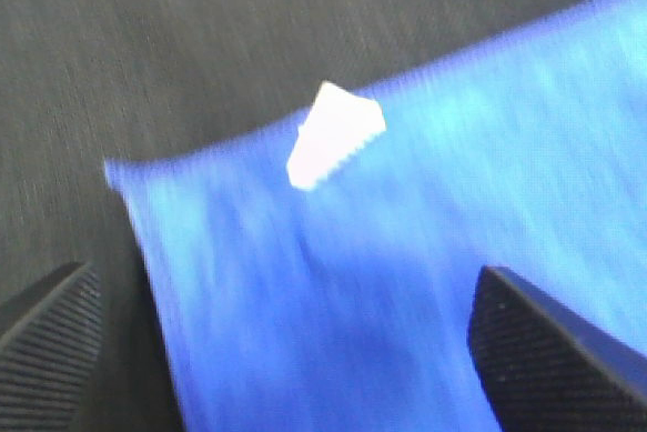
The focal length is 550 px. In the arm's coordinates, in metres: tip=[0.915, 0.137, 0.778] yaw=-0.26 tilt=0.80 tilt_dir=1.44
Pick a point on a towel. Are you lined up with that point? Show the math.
Towel: pixel (303, 285)
Where the gripper would land if it went straight down: (305, 330)
Offset right in the picture ~ -0.001 m
Offset up in the picture ~ 0.012 m
Picture right, in the arm's axes = (cos(yaw), sin(yaw)) = (cos(-0.26), sin(-0.26)) = (0.966, -0.257)
Picture up, in the arm's axes = (-sin(yaw), cos(yaw)) = (0.257, 0.966)
Move = offset right * picture right + offset up * picture up = -0.001 * (0.966, -0.257) + 0.012 * (0.257, 0.966) = (0.002, 0.012) m
Target = tip + move = (0.915, 0.137) + (0.002, 0.012) = (0.917, 0.149) m
Length of the move = sqrt(0.002**2 + 0.012**2) = 0.012 m
Lined up (within 0.02 m)? 0.012 < 0.02, so yes
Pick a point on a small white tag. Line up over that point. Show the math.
Small white tag: pixel (333, 134)
Where the gripper would land if it went straight down: (305, 330)
Offset right in the picture ~ 0.009 m
Offset up in the picture ~ 0.062 m
Picture right, in the arm's axes = (cos(yaw), sin(yaw)) = (cos(-0.26), sin(-0.26)) = (0.966, -0.257)
Picture up, in the arm's axes = (-sin(yaw), cos(yaw)) = (0.257, 0.966)
Move = offset right * picture right + offset up * picture up = 0.009 * (0.966, -0.257) + 0.062 * (0.257, 0.966) = (0.025, 0.058) m
Target = tip + move = (0.915, 0.137) + (0.025, 0.058) = (0.940, 0.195) m
Length of the move = sqrt(0.025**2 + 0.058**2) = 0.063 m
Lined up before the move (within 0.02 m)? 0.063 >= 0.02, so no
